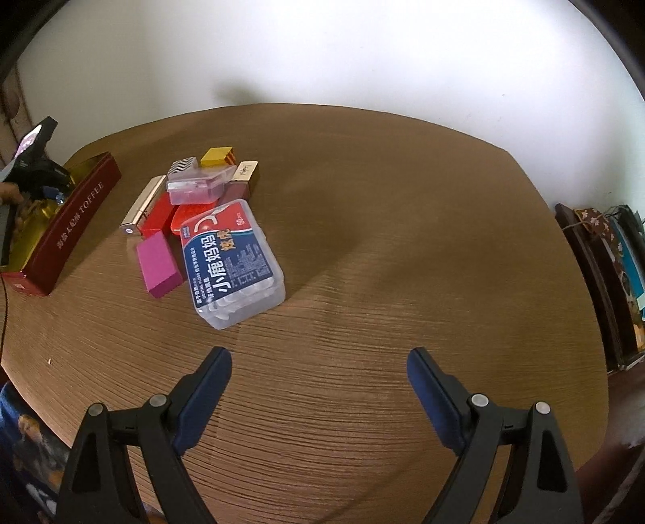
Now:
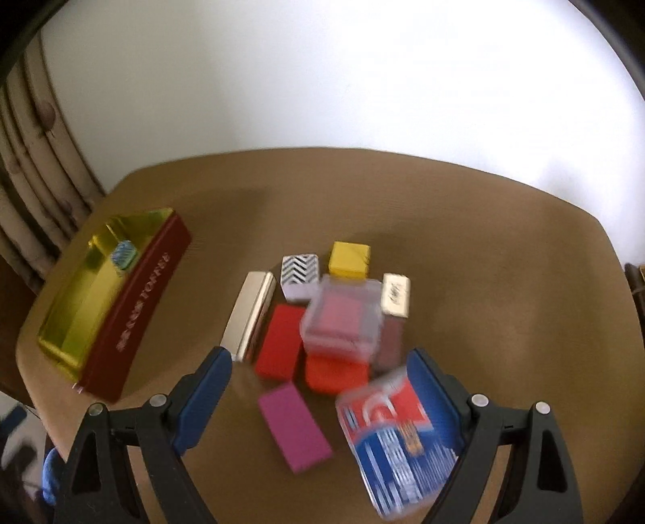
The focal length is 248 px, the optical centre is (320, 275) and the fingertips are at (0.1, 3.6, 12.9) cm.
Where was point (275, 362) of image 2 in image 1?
[152, 220]
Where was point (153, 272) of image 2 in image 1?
[90, 194]
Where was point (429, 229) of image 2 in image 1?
[292, 140]
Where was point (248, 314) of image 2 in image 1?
[143, 199]
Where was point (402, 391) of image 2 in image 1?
[226, 209]
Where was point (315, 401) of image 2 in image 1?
[175, 240]
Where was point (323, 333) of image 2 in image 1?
[176, 183]
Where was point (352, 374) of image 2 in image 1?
[199, 211]
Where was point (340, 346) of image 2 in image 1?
[187, 188]
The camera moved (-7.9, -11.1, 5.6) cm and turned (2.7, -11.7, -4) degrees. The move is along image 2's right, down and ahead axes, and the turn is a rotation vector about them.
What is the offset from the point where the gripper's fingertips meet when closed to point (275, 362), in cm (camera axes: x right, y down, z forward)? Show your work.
In image 1: (152, 220)
Lens distortion: too large to triangulate
Estimated depth ≈ 16.2 cm
Right of the camera ≈ -3.1 cm
Down from the camera ≈ 6.0 cm
From the fingertips = (right, down, depth) − fingertips = (-3.1, 6.0, 16.2) − (0.1, 3.6, 12.9) = (-3.2, 2.4, 3.3) cm
Would closing now pinch that exact spot? no
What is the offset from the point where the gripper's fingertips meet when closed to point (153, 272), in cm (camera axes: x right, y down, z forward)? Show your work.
In image 1: (90, 194)
Lens distortion: too large to triangulate
Estimated depth ≈ 21.1 cm
Right of the camera ≈ -16.9 cm
Down from the camera ≈ -0.3 cm
From the fingertips = (right, down, depth) − fingertips = (-16.9, -0.3, 21.1) − (0.1, 3.6, 12.9) = (-17.0, -3.9, 8.2) cm
Would closing now pinch that exact spot? no
